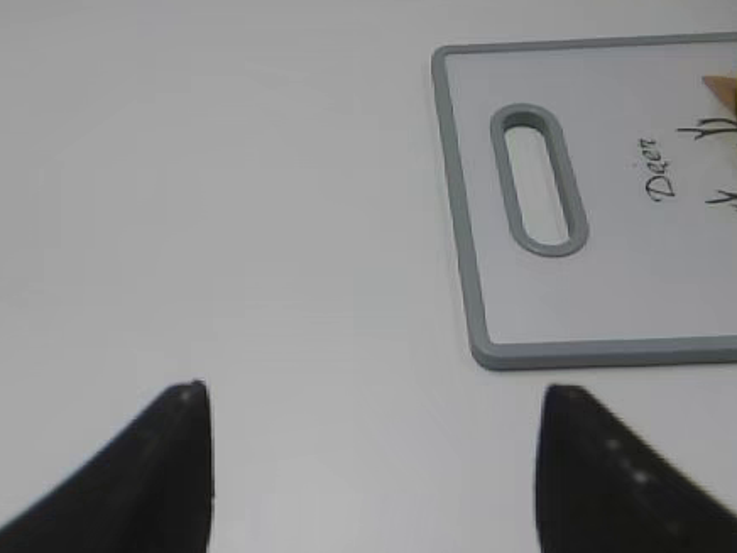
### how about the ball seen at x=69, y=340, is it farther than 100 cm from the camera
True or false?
no ball in view

